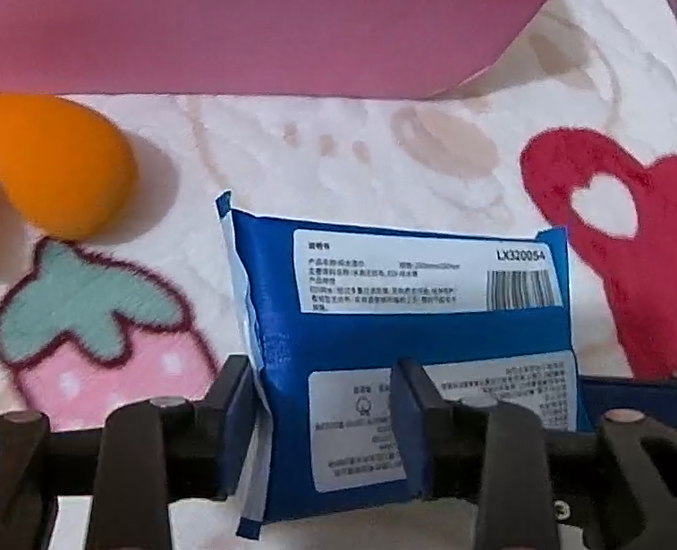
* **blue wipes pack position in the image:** (384,309)
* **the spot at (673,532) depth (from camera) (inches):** 2.5
